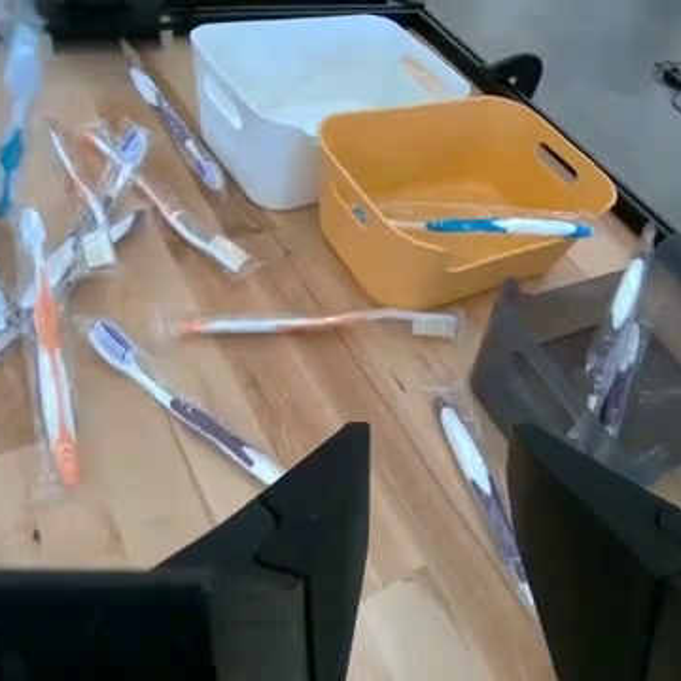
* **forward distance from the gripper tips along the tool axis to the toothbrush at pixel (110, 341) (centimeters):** 24.0
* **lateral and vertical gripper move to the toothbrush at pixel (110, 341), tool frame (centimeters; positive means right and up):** [-17.1, -6.9]
